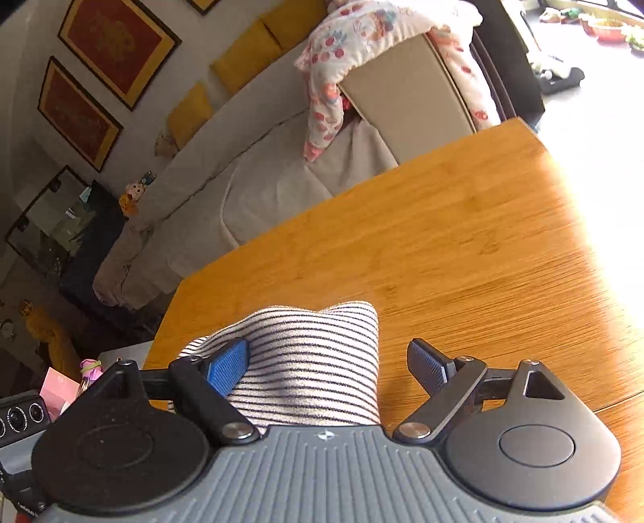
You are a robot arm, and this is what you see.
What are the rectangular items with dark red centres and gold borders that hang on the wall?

Framed pictures

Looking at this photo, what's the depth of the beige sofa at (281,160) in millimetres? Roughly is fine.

899 mm.

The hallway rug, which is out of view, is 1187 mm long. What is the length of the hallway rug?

The hallway rug is 1187 mm long.

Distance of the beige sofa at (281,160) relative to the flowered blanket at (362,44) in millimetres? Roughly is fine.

487 mm.

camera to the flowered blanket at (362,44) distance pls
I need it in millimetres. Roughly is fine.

475 mm.

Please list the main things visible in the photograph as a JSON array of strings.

["wooden table", "striped cloth", "sofa", "yellow cushions", "patterned blanket", "framed pictures", "gripper"]

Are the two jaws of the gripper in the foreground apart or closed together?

The two jaws of the gripper are apart.

